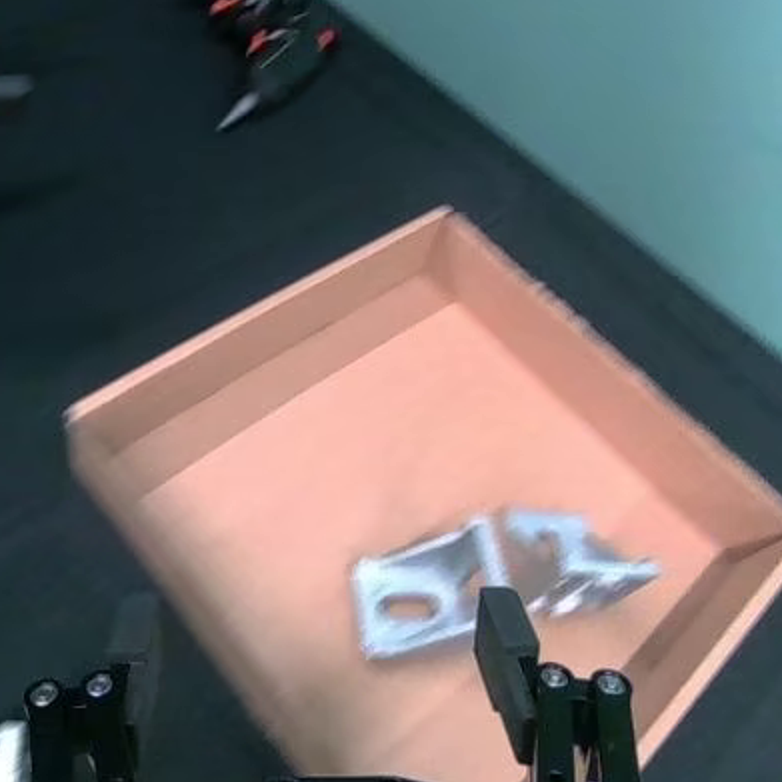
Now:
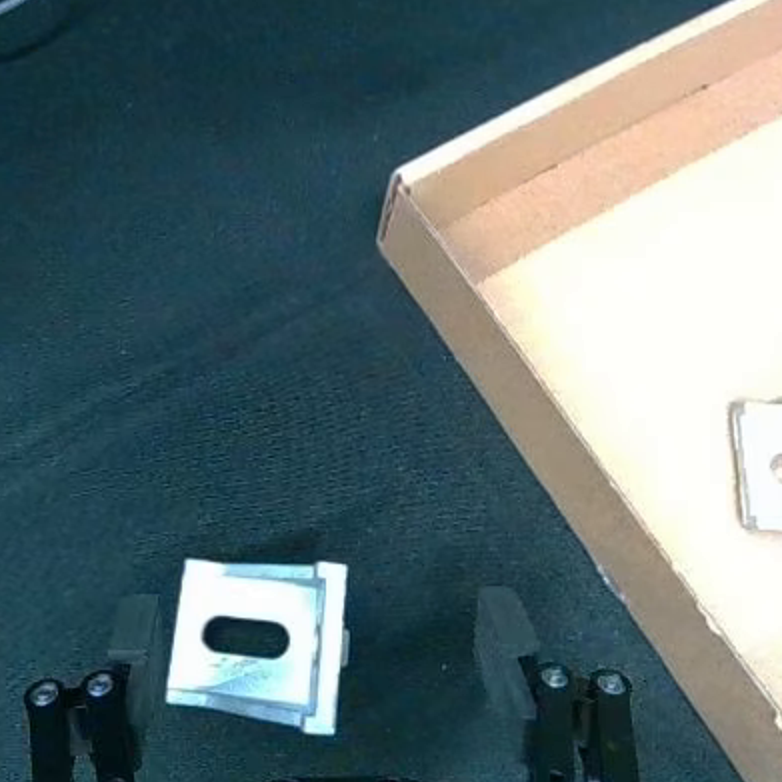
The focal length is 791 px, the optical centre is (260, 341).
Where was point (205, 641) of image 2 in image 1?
out of view
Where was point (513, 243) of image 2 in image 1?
[180, 453]
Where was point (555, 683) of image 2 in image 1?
on the gripper
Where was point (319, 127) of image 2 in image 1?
[26, 373]
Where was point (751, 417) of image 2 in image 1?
[363, 570]
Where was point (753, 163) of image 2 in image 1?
[358, 377]
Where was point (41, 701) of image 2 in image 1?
on the gripper
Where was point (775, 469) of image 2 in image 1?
[383, 609]
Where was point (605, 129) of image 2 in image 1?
[245, 361]
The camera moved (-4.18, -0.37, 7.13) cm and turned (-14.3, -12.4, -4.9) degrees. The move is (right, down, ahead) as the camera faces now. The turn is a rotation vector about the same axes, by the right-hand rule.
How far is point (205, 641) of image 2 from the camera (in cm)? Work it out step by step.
Same point in image 1: out of view, so can't triangulate
Estimated depth ≈ 20.1 cm
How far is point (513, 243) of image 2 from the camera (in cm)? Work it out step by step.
Same point in image 1: (180, 453)
Lens distortion: small
Corrected for the turn = (180, 453) rotated by (14.3, 12.4, 4.9) degrees = (352, 254)
Disparity in x = 352 − 513 = -161 px
Pixels from centre = 352 − 260 = 92 px
Depth = (focal length × move right − pixels from centre × move ahead) / disparity = (791 × (-4.18) − 92 × 7.13) / (-161) = (-3306.38 − 655.96) / (-161) = -3962.34 / (-161) = 24.6 cm
